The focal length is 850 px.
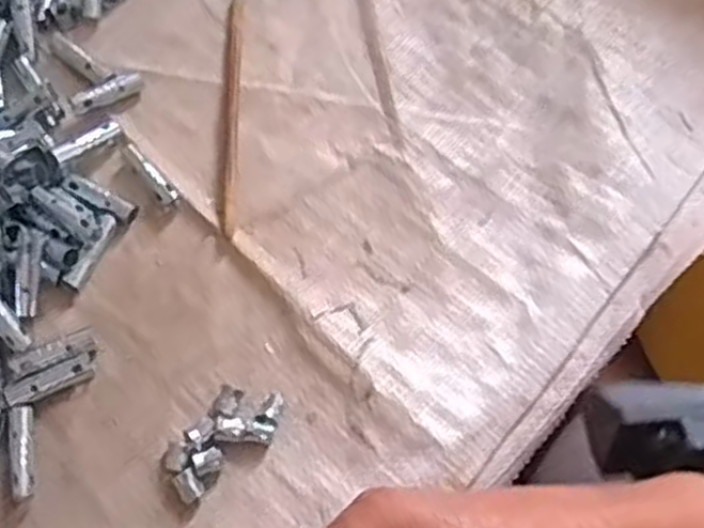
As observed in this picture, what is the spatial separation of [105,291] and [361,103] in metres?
0.163

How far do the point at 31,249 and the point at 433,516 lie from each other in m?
0.220

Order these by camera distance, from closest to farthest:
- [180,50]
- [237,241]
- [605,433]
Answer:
[605,433] < [237,241] < [180,50]

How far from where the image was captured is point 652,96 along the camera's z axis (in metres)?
0.448

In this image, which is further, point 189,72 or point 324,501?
point 189,72

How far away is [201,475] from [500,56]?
0.264m

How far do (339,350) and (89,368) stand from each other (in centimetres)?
11.3

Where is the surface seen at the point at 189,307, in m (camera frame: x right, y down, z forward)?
(-0.076, 0.020, 0.398)

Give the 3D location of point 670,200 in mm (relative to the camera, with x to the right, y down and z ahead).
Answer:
(156, -31, 429)

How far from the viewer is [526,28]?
46.2 cm

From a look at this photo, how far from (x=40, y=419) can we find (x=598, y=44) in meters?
0.335

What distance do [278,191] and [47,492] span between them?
17.5cm

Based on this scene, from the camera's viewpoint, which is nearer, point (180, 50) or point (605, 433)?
point (605, 433)

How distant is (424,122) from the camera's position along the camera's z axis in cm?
44.3

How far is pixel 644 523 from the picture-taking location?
10.90 inches

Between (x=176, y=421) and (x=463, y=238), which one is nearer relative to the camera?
(x=176, y=421)

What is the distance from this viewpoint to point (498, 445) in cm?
37.8

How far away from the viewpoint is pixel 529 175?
43.4 cm

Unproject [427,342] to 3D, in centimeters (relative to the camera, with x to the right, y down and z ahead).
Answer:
(3.5, 3.6, 39.7)

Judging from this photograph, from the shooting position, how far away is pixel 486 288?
410 mm

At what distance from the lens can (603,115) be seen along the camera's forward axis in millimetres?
441

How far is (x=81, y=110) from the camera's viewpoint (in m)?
0.421

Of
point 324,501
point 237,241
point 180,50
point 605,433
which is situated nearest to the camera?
point 605,433
